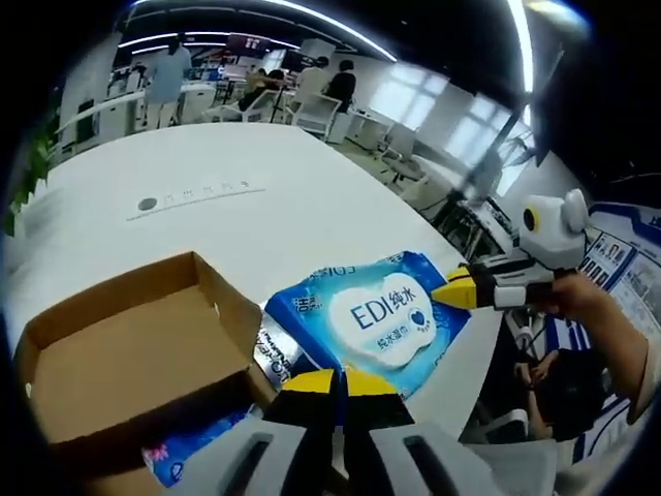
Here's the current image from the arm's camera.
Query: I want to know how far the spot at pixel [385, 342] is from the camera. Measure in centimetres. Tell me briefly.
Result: In this image, the depth of the spot at pixel [385, 342] is roughly 14.5 centimetres.
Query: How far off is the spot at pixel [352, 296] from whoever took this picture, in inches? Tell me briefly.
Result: The distance between the lens and the spot at pixel [352, 296] is 6.3 inches.
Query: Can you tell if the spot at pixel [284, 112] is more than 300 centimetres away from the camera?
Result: No
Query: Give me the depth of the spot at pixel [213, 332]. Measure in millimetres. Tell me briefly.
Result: Seen from the camera, the spot at pixel [213, 332] lies at a depth of 145 millimetres.
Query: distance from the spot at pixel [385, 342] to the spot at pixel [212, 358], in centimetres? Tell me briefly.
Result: The spot at pixel [385, 342] and the spot at pixel [212, 358] are 12.2 centimetres apart.
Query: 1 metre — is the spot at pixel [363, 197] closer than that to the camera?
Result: Yes
